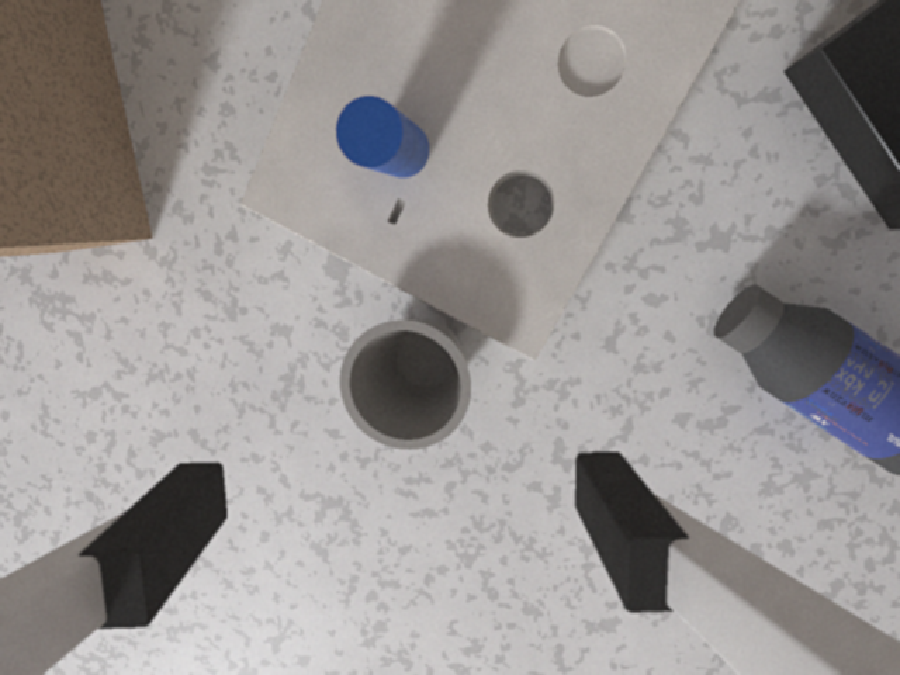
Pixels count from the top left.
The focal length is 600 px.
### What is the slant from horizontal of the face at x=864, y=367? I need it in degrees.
22°.

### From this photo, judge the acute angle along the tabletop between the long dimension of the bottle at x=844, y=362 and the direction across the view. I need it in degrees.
33°.

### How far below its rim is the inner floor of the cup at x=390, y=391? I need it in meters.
0.055 m.

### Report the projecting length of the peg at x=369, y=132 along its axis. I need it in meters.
0.060 m.

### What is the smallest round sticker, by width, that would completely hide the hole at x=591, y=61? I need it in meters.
0.029 m.

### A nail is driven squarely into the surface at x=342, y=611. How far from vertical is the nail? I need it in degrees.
0°.

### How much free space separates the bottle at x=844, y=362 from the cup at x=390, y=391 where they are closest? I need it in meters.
0.119 m.

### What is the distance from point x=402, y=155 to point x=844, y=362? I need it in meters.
0.207 m.

